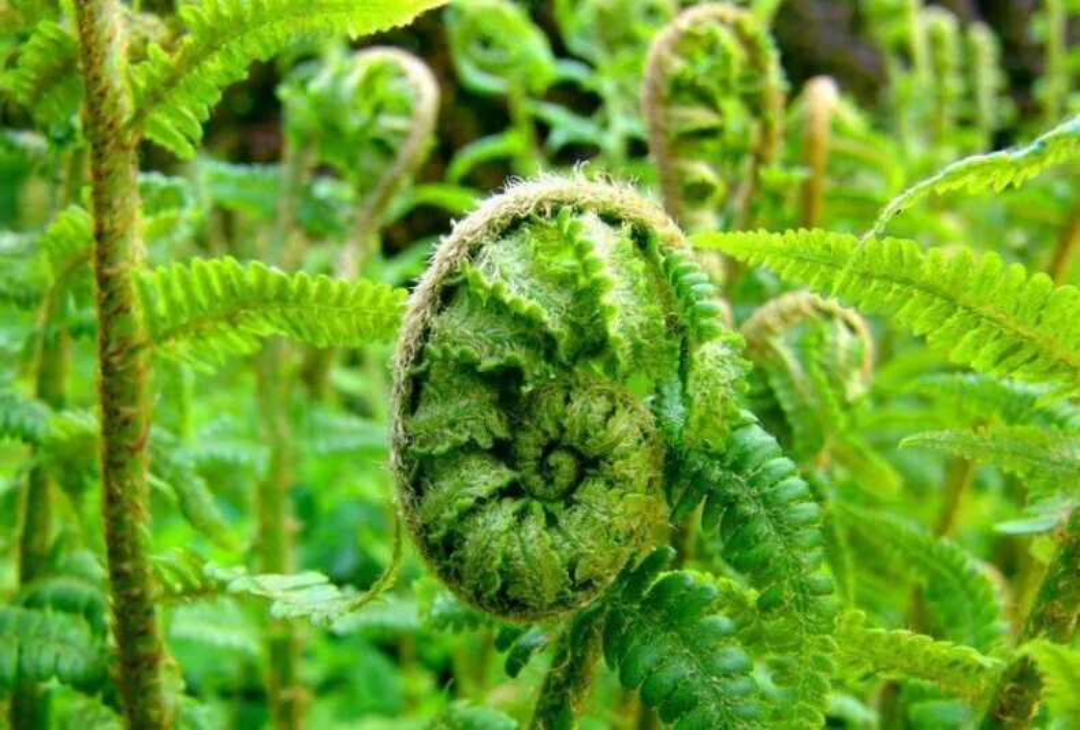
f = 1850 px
The real-world distance between the fern leaflet seen at (259,308) and the coiled fiddlehead seen at (551,391) is approximately 4.9 cm.
From the camera's viewpoint, the farther of the fern leaflet seen at (259,308) and pixel (810,622) is the fern leaflet seen at (259,308).
The Euclidean distance from pixel (551,423) to pixel (810,622) measures 4.0 cm.
In this image, the depth of pixel (551,423) is roughly 23.2 cm.
